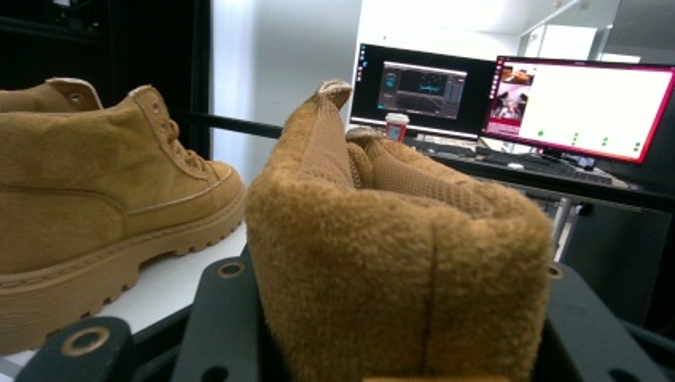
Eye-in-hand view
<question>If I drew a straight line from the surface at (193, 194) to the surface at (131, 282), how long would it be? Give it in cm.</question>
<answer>8 centimeters</answer>
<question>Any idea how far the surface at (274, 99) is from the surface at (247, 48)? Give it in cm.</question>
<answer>27 centimeters</answer>
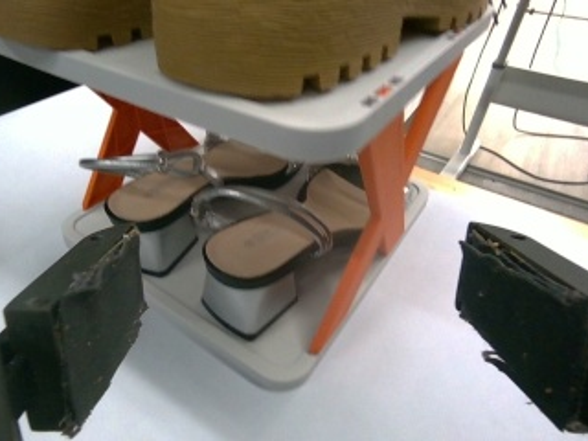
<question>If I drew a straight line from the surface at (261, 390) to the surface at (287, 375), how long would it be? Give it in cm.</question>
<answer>2 centimeters</answer>
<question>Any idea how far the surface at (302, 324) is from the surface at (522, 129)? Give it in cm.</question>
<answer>210 centimeters</answer>
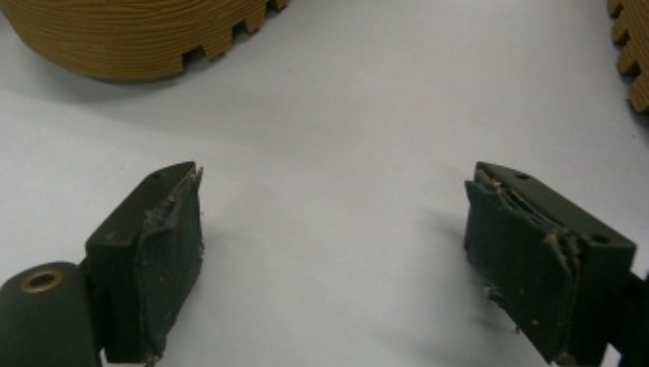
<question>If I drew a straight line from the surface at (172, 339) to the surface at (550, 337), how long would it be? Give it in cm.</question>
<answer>7 centimeters</answer>
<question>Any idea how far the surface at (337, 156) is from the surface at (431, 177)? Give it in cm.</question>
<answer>3 centimeters</answer>
